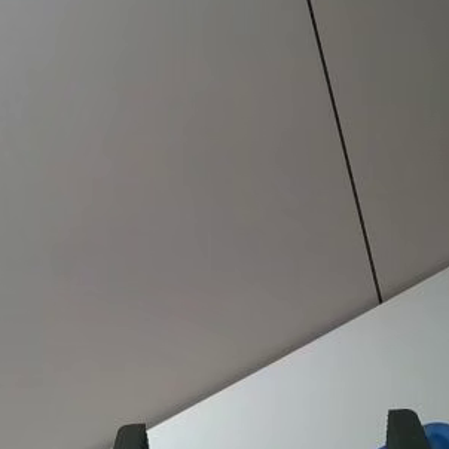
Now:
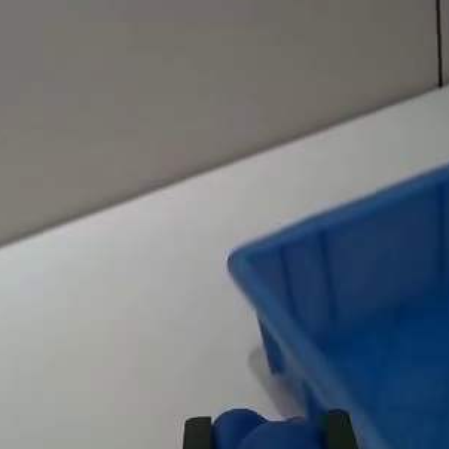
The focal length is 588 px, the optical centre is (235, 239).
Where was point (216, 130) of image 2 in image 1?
[171, 378]
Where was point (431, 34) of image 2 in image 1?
[363, 259]
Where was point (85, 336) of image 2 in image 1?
out of view
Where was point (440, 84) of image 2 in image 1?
[380, 299]
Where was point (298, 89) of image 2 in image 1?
[246, 328]
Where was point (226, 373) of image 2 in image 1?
out of view
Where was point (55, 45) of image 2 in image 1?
[9, 329]
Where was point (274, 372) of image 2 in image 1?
out of view
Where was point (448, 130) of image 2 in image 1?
[391, 355]
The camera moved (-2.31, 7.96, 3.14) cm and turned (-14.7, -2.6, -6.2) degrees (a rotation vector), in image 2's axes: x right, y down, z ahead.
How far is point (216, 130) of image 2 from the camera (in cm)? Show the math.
Match in image 1: (171, 378)
Lens distortion: small
With the camera's turn undone = (171, 378) rotated by (14.7, 2.6, 6.2) degrees = (193, 219)
Disparity in y = 219 − 130 = 89 px
Pixels from centre = 219 − 239 = -20 px
Depth = (focal length × move down − pixels from centre × move ahead) / disparity = (588 × 7.96 − (-20) × 3.14) / 89 = (4680.48 − (-62.8)) / 89 = 4743.28 / 89 = 53.3 cm
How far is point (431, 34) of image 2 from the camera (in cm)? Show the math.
Match in image 1: (363, 259)
Lens distortion: small
With the camera's turn undone = (363, 259) rotated by (14.7, 2.6, 6.2) degrees = (400, 121)
Disparity in y = 121 − 34 = 87 px
Pixels from centre = 121 − 239 = -118 px
Depth = (focal length × move down − pixels from centre × move ahead) / disparity = (588 × 7.96 − (-118) × 3.14) / 87 = (4680.48 − (-370.52)) / 87 = 5051 / 87 = 58.1 cm
